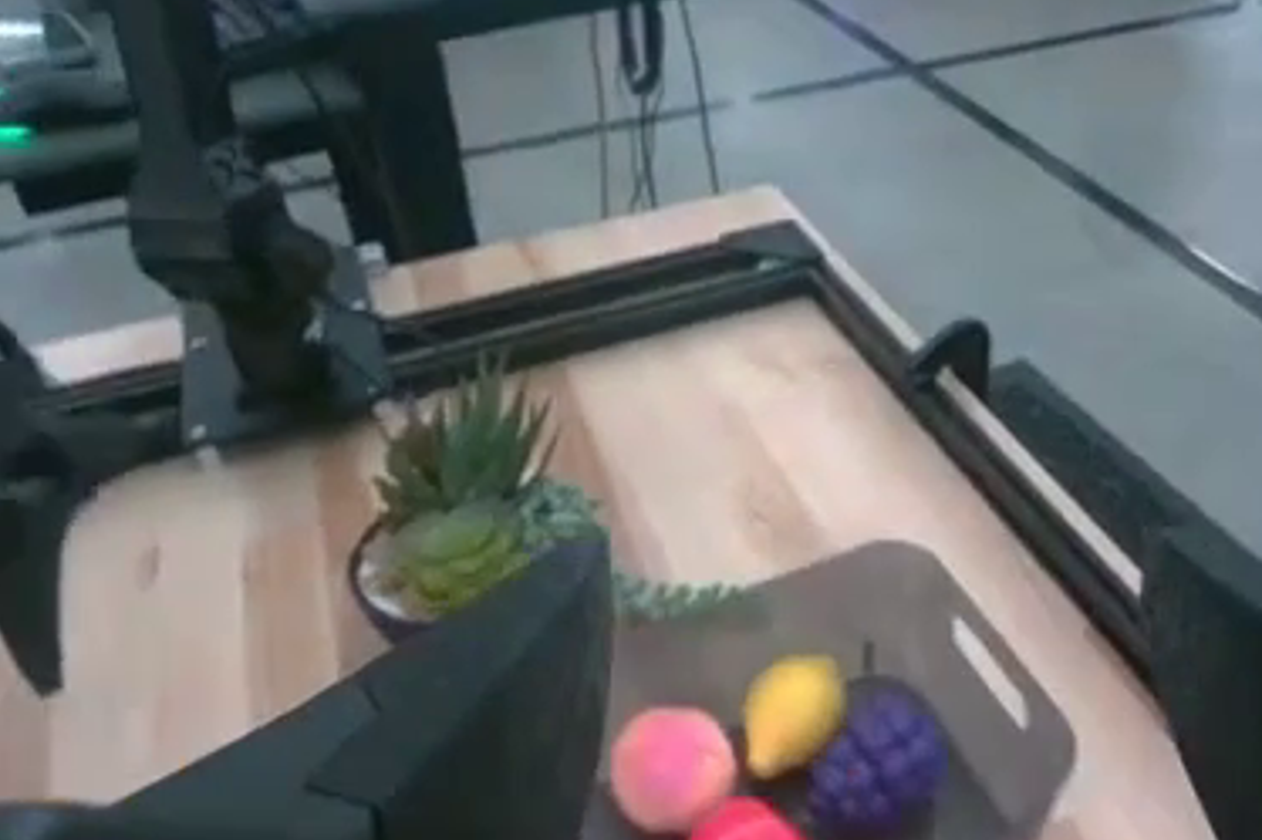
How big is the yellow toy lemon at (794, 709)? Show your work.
Real size ≈ 4.5 cm
Edges: (794, 659), (794, 767)
Size in pixels = 767 − 659 = 108 px
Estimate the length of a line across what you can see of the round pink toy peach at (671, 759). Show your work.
Real size ≈ 4.8 cm
Edges: (671, 710), (671, 831)
Size in pixels = 831 − 710 = 121 px
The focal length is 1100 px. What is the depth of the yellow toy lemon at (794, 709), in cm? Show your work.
Depth = focal length × real size ÷ size in pixels = 1100 × 4.5 ÷ 108 = 45.8 cm
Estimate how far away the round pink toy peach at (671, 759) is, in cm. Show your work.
Depth = focal length × real size ÷ size in pixels = 1100 × 4.8 ÷ 121 = 43.6 cm
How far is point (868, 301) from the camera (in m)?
0.783
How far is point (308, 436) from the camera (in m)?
0.694
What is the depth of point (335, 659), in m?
0.553
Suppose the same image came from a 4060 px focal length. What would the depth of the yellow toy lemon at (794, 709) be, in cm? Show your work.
Depth = focal length × real size ÷ size in pixels = 4060 × 4.5 ÷ 108 = 169.2 cm
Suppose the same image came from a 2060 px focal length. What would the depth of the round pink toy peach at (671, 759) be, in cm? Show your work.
Depth = focal length × real size ÷ size in pixels = 2060 × 4.8 ÷ 121 = 81.7 cm
